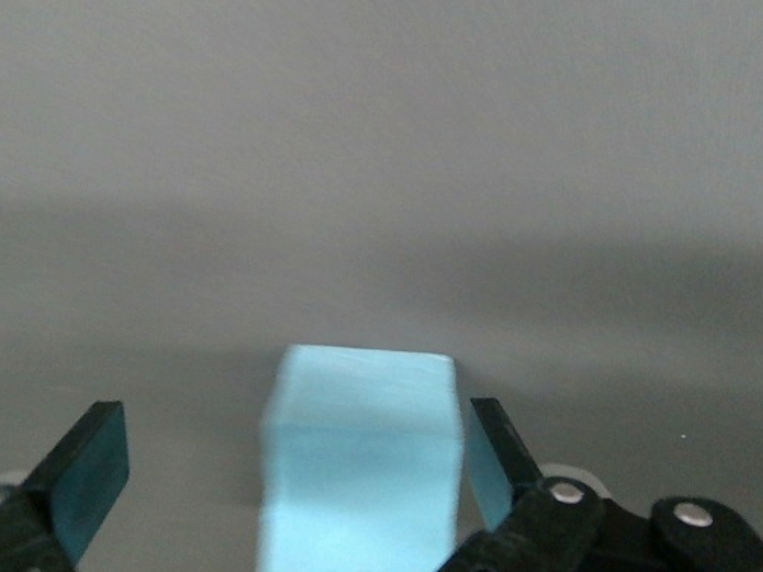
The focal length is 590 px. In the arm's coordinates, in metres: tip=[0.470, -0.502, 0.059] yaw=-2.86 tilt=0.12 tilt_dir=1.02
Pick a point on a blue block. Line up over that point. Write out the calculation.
Blue block: pixel (359, 459)
Going straight down, the gripper lands at: (325, 348)
Gap right in the picture ≈ 0.016 m
Gap up in the picture ≈ -0.018 m
Picture right, in the arm's axes = (cos(yaw), sin(yaw)) = (cos(-2.86), sin(-2.86)) = (-0.961, -0.278)
Picture up, in the arm's axes = (-sin(yaw), cos(yaw)) = (0.278, -0.961)
Move = gap right × picture right + gap up × picture up = 0.016 × (-0.961, -0.278) + (-0.018) × (0.278, -0.961) = (-0.020, 0.013) m
Target = tip + move = (0.470, -0.502) + (-0.020, 0.013) = (0.450, -0.489) m
Distance to move = √((-0.020)² + 0.013²) = 0.024 m
Lined up before moving (within 0.02 m)? 0.024 ≥ 0.02, so no
